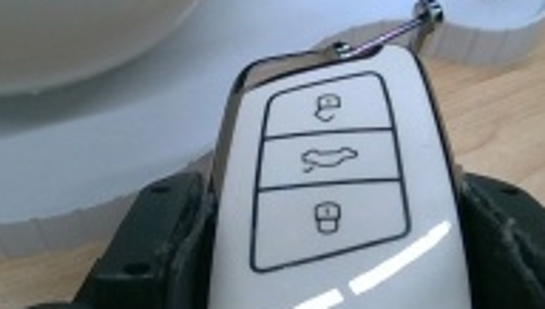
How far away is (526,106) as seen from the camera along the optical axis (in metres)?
0.196

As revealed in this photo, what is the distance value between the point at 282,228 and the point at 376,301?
0.017 metres

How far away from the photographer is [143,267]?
74 mm

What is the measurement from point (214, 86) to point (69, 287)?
0.066 metres

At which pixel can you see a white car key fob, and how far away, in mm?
[333, 231], 88 mm

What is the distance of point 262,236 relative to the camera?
8.8cm

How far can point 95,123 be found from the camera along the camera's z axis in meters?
0.163

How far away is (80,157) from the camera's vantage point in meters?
0.156

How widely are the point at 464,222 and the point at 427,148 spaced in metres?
0.014

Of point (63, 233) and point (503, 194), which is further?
point (63, 233)

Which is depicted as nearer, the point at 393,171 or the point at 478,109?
the point at 393,171

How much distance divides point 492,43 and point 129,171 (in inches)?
4.82

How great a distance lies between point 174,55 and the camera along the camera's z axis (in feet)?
0.591

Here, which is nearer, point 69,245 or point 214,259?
point 214,259

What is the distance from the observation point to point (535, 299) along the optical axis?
71mm

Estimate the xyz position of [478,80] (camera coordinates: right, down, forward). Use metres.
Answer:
(0.066, -0.024, 0.201)

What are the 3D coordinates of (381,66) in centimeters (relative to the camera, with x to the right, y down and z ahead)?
(2.1, -1.7, 11.9)

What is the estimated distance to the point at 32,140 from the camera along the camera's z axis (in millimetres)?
158
